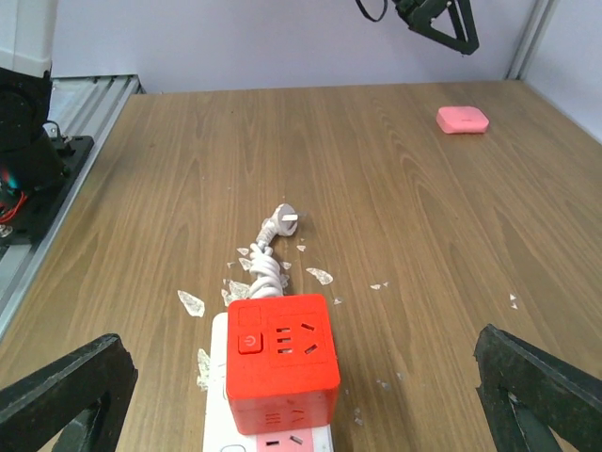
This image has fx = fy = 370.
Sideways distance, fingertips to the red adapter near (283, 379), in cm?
left by 1.0 cm
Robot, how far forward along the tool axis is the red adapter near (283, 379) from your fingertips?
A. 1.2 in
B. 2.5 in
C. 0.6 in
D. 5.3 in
B.
